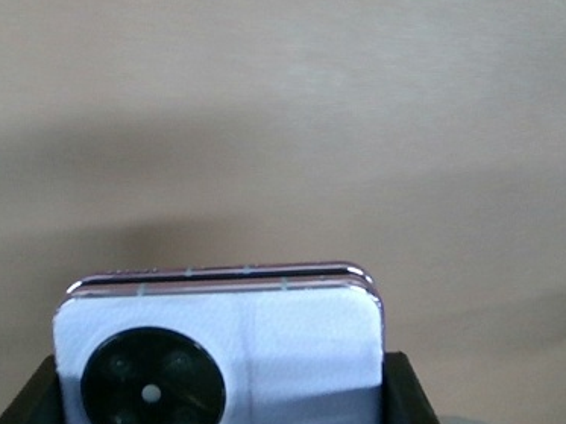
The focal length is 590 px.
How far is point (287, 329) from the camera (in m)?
0.13
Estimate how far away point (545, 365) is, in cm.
28.9
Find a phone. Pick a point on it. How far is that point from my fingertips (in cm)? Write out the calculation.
Where the fingertips would meet: pixel (227, 370), depth ≈ 16.4 cm
Phone: pixel (220, 388), depth ≈ 12.6 cm
Ahead = object depth − fingertip depth = 12.6 − 16.4 = -3.8 cm
Right of the fingertips ≈ 0.1 cm
Down from the fingertips ≈ -1.0 cm
Distance = √(ahead² + right² + down²) = √((-3.8)² + 0.1² + (-1.0)²) = 3.9 cm
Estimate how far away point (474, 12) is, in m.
0.27
